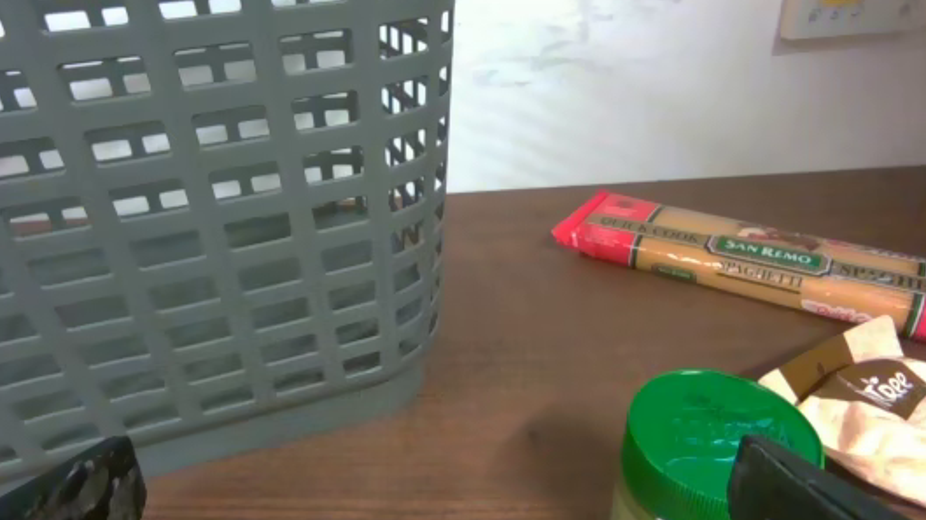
<question>Is the fingertip distance to the beige packet @ (x=905, y=415) shorter than 50 centimeters? Format: JSON</question>
<answer>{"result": true}</answer>
<question>Measured only along the gripper's pointing direction, how far away from the fingertips is the green-lidded jar @ (x=695, y=408) in centimetres? Round it. Format: JSON</question>
<answer>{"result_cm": 10}</answer>
<question>Is the green-lidded jar @ (x=695, y=408) leftward or rightward of the gripper? Format: JSON</question>
<answer>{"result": "right"}</answer>
